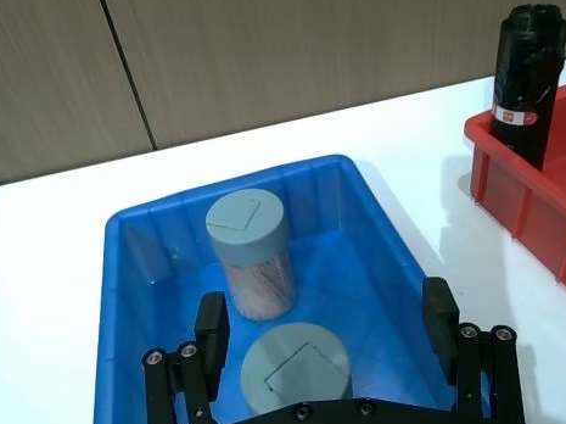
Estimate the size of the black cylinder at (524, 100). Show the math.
True size ≈ 10.6 cm
Edges: (518, 153), (537, 5)
Size in the image = √((537 − 518)² + (153 − 5)²) = 149 px
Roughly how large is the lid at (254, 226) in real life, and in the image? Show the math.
True size ≈ 4.6 cm
Edges: (209, 235), (285, 220)
Size in the image = √((285 − 209)² + (235 − 220)²) = 77 px
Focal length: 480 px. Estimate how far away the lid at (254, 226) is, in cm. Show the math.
Depth = focal length × true size / size in the image = 480 × 4.6 / 77 = 28.7 cm
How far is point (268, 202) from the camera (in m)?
0.300
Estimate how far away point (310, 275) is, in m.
0.352
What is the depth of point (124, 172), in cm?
49.3
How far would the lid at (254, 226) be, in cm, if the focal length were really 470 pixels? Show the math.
Depth = focal length × true size / size in the image = 470 × 4.6 / 77 = 28.1 cm
